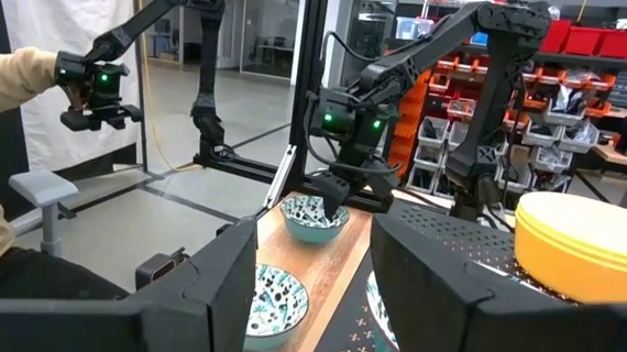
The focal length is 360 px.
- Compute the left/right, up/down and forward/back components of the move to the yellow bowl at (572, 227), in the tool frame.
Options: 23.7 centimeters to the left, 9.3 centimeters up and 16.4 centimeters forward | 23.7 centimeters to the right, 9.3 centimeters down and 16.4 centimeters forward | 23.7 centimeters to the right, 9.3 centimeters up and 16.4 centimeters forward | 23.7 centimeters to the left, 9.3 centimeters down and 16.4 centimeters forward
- 23.7 centimeters to the right, 9.3 centimeters down and 16.4 centimeters forward
